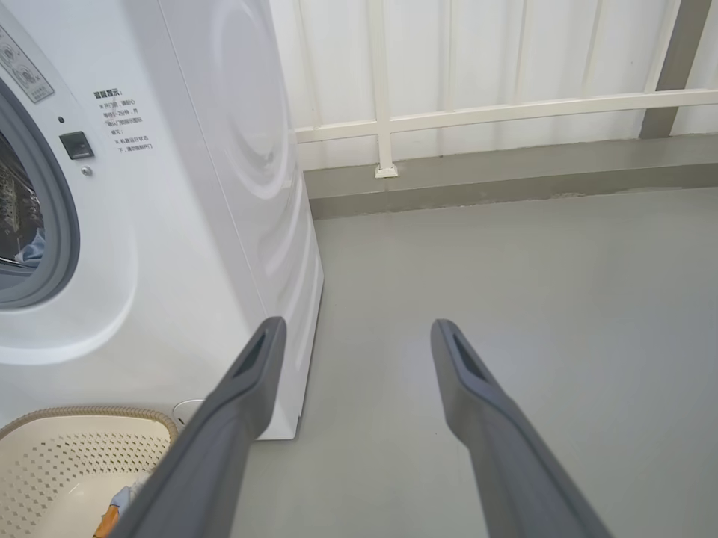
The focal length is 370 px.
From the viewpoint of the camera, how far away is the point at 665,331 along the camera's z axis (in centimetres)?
63.8

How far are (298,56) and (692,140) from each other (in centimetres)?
120.9

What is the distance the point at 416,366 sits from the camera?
643mm

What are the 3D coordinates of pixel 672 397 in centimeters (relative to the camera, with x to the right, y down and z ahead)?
(45.5, 18.6, 54.0)

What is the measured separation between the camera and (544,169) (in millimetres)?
1072

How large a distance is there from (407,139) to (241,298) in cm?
99.9

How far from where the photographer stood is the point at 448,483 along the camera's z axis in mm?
482

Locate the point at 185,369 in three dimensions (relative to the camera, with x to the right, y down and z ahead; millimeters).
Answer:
(-210, 121, 440)

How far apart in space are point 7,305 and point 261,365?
504mm

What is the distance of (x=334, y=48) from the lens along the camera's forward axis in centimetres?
99.7

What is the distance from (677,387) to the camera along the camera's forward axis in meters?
0.55

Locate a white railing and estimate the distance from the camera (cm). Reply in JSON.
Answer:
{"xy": [542, 104], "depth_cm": 106.3}

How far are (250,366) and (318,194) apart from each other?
103.7 cm

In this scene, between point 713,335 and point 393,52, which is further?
point 393,52

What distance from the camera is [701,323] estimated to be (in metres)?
0.64

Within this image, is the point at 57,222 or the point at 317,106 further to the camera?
the point at 317,106

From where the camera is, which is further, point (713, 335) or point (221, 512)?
point (713, 335)

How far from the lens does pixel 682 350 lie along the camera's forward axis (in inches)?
23.66
